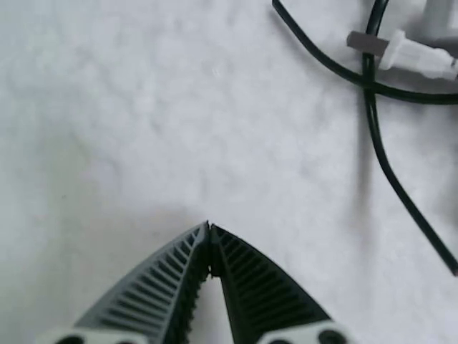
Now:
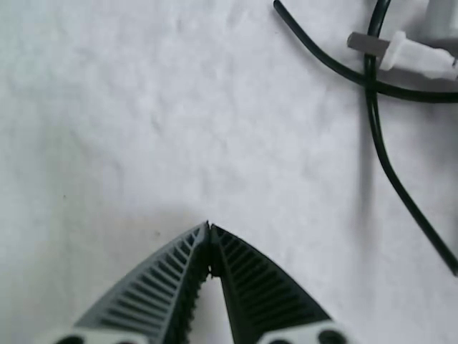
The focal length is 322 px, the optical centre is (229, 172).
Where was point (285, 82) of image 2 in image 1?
[284, 82]
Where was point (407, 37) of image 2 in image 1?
[406, 37]
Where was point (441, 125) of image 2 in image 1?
[439, 125]
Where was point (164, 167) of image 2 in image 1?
[162, 167]
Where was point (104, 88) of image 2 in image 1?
[103, 88]
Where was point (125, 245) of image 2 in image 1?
[124, 245]
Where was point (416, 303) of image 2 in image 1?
[414, 303]
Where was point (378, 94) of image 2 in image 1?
[376, 95]
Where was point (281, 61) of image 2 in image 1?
[279, 61]
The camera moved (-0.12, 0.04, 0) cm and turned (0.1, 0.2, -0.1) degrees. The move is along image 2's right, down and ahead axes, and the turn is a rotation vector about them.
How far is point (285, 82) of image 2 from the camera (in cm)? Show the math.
Same point in image 1: (284, 82)
Lens distortion: small
With the camera's turn undone = (284, 82) rotated by (-0.1, -0.2, 0.1) degrees = (283, 83)
Disparity in x = 283 - 285 = -2 px, too small to triangulate
Depth ≈ 14.9 cm
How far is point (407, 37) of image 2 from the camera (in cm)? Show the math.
Same point in image 1: (406, 37)
Lens distortion: small
With the camera's turn undone = (406, 37) rotated by (-0.1, -0.2, 0.1) degrees = (405, 38)
Disparity in x = 405 - 407 = -2 px, too small to triangulate
Depth ≈ 14.3 cm
